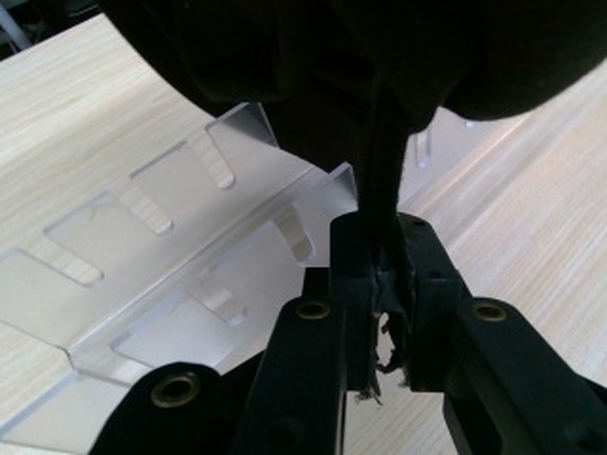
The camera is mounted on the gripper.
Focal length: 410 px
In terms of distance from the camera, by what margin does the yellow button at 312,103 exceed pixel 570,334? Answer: Yellow button not found.
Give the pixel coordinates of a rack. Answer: 158,247
